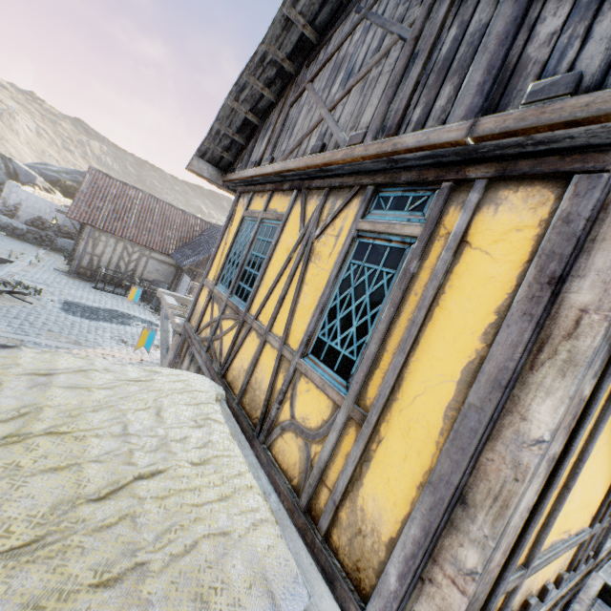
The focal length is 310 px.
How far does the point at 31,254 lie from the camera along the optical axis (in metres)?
17.5

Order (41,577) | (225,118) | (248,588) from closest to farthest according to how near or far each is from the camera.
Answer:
(41,577)
(248,588)
(225,118)

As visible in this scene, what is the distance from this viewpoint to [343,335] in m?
2.62

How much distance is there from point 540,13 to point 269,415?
351 cm

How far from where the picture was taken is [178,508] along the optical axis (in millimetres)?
1898

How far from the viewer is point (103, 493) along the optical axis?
5.88 ft

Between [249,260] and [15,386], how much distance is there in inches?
117

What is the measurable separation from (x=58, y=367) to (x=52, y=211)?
2437cm

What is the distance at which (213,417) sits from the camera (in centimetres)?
304

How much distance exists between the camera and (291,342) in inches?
125

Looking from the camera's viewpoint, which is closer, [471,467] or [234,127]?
[471,467]

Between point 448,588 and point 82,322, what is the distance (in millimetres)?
13669

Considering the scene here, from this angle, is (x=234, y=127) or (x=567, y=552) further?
(x=234, y=127)

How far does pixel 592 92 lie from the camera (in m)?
1.45

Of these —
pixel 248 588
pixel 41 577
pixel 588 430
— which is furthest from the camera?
pixel 588 430

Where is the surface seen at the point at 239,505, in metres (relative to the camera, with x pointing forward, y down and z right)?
(2.11, 1.38, -0.46)

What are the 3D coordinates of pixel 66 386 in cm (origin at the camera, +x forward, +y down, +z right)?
(258, 68, -202)

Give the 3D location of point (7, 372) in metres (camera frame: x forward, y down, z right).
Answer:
(2.43, 0.54, -2.37)

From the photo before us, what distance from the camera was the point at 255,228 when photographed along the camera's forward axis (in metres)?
4.71

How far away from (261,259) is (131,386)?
88.1 inches

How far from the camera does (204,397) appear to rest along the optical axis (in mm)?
3359

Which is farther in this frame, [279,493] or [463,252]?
[279,493]

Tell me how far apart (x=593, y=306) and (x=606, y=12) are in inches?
57.0
